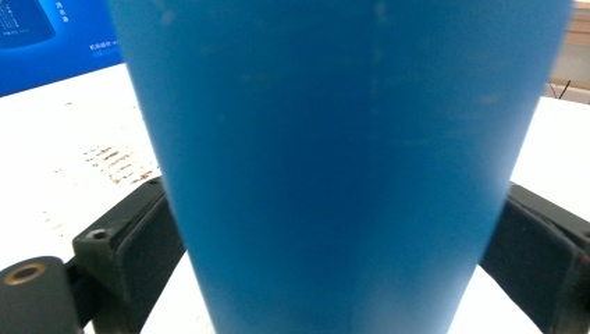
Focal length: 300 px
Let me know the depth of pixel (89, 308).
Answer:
6.1 cm.
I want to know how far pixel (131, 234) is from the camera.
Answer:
6.5 cm.
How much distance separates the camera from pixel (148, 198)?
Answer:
7.7 cm.
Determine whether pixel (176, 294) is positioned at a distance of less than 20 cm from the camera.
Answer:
Yes.
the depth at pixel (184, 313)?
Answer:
13.1 cm.
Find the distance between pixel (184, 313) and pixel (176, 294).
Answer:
1.1 cm.
